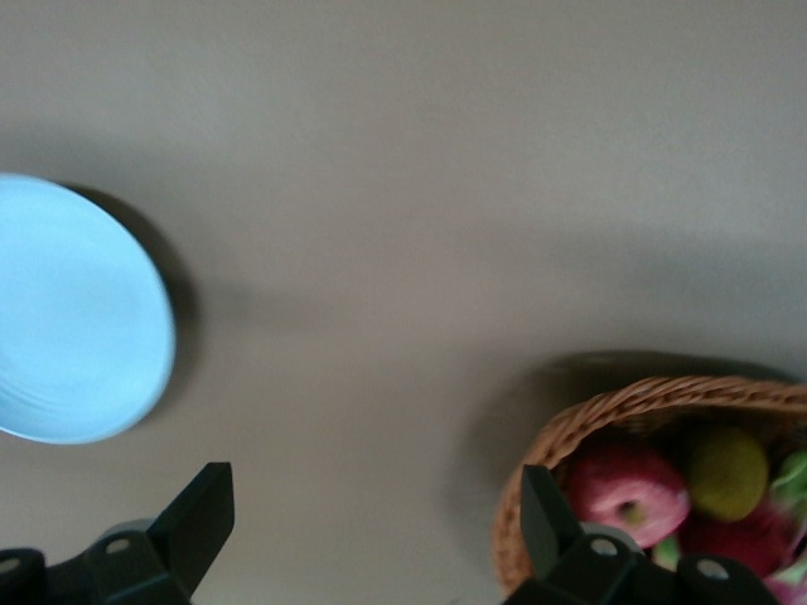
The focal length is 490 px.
In an image editor, if I drag the apple horizontally until it overlaps the gripper, which direction, left or right, do I drag? Answer: Left.
For a narrow frame that holds only half the photo, left or right, which half should go in so the apple is excluded? Answer: Left.
Assuming grippers parked at each side edge of the image and the closer one picks things up, will the right gripper pick up the blue plate at x=76, y=316? Answer: No.
